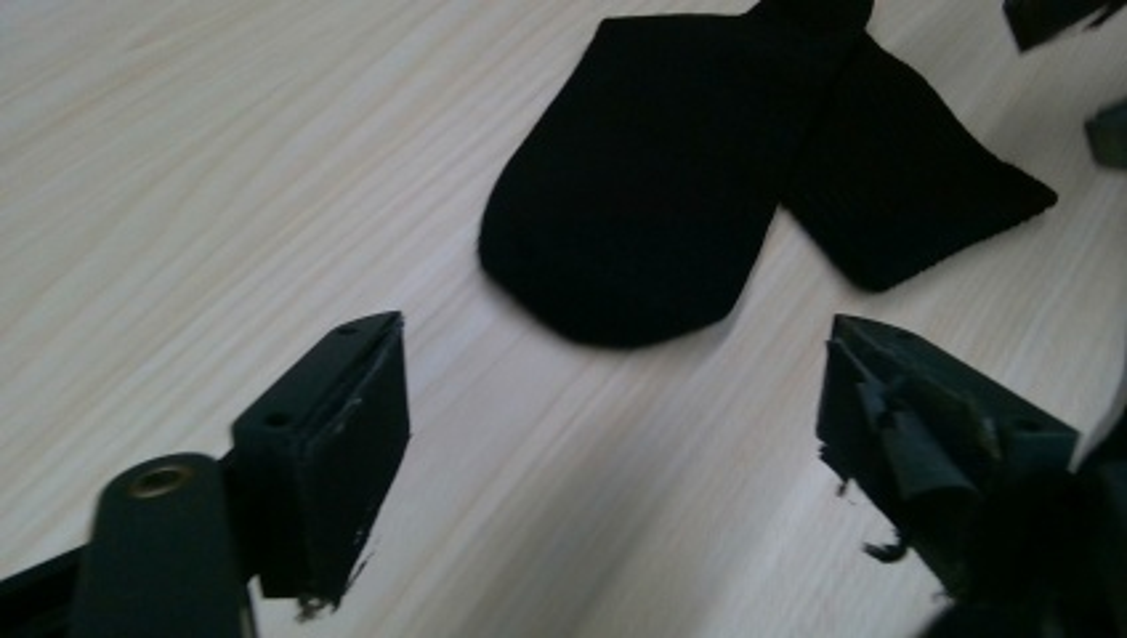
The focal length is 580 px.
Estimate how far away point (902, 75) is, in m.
0.218
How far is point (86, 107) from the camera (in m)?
0.206
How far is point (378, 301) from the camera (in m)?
0.173
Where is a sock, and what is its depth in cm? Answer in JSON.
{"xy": [644, 179], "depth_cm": 19.4}
